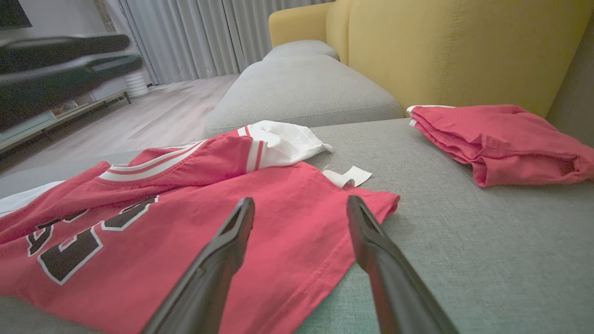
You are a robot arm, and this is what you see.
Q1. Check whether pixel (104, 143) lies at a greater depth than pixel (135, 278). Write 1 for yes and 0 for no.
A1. 1

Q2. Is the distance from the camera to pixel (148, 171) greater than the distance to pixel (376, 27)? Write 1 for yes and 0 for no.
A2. 0

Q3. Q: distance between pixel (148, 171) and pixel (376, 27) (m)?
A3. 0.932

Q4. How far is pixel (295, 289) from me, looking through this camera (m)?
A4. 0.146

